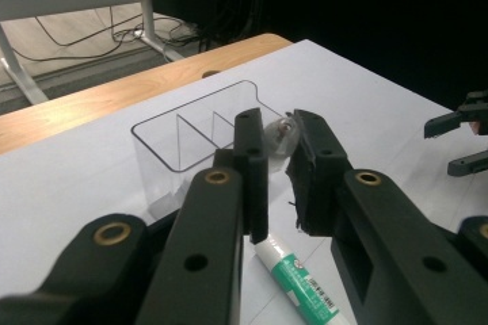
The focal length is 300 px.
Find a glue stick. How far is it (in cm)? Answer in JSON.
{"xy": [319, 310], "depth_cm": 22.1}
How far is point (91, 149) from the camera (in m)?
0.33
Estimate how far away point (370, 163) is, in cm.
38.6
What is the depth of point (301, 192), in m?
0.10
